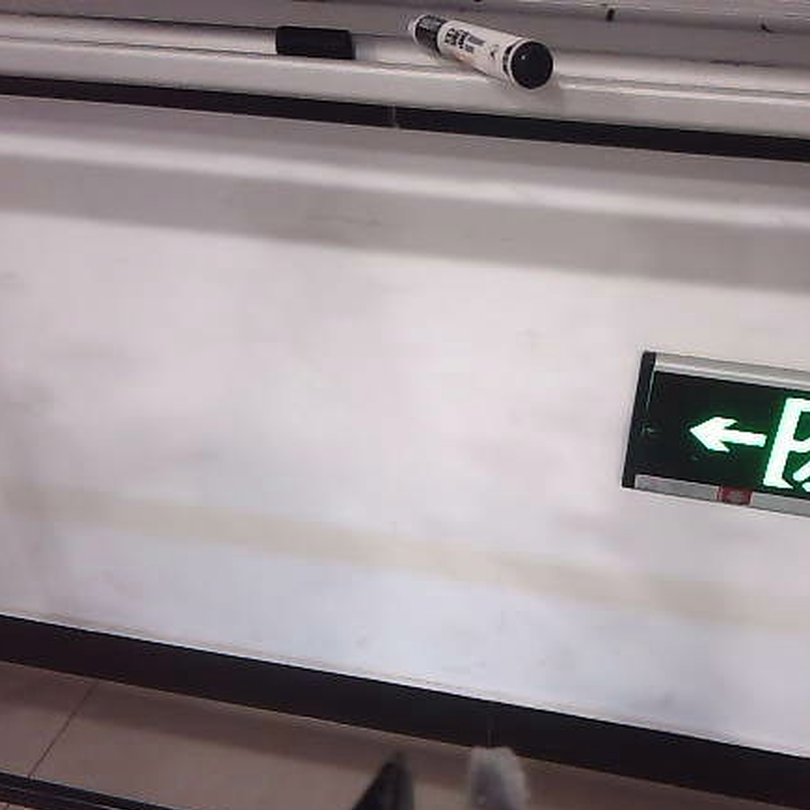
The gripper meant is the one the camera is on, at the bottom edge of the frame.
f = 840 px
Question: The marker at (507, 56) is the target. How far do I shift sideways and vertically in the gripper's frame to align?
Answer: Move the gripper 0.2 cm to the right and 4.2 cm up.

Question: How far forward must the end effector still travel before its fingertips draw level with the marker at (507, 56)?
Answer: 26.1 cm or so.

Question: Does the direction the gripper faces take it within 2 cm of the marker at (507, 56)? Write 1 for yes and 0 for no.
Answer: 0

